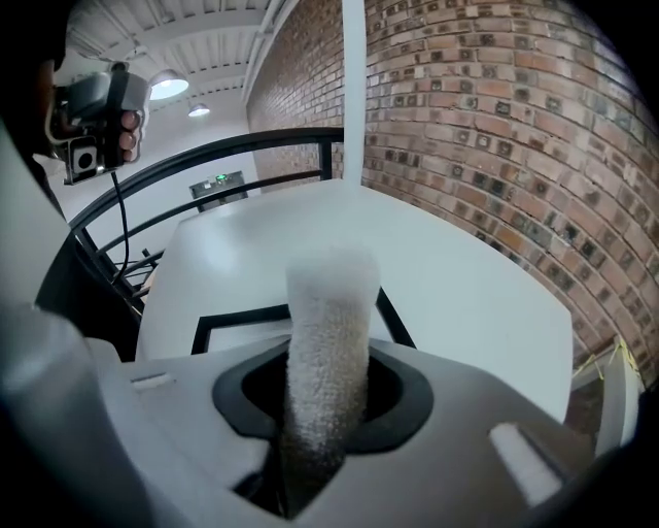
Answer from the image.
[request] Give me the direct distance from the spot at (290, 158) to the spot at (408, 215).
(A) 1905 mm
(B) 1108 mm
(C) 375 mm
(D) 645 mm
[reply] A
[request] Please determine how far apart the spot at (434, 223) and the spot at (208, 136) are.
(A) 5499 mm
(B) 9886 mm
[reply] A
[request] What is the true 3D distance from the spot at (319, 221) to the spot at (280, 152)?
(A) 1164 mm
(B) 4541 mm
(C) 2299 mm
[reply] C
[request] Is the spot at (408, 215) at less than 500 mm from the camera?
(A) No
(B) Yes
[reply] B
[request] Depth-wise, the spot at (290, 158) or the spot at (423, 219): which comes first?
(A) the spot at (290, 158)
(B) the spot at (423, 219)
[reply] B
